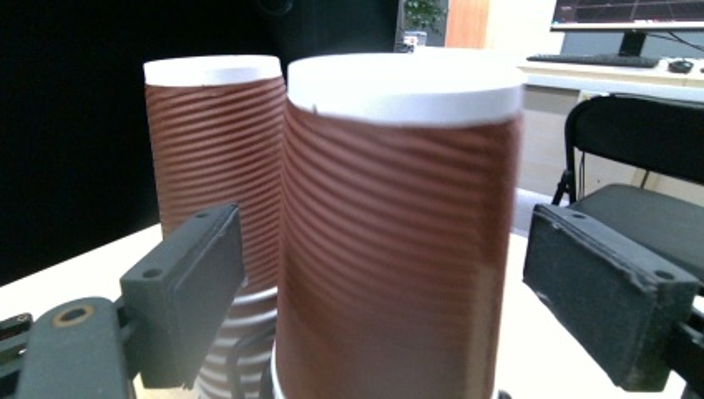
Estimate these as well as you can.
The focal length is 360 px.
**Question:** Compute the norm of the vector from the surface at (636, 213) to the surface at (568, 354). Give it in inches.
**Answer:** Straight line: 34.1 inches.

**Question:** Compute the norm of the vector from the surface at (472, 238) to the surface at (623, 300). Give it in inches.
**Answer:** Straight line: 1.3 inches.

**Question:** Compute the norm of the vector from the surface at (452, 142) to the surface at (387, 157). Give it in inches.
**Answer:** Straight line: 0.6 inches.

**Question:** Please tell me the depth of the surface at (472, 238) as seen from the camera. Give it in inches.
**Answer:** Depth: 3.6 inches.

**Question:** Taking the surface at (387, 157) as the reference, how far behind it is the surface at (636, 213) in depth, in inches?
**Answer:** Looks like 34.5 inches.

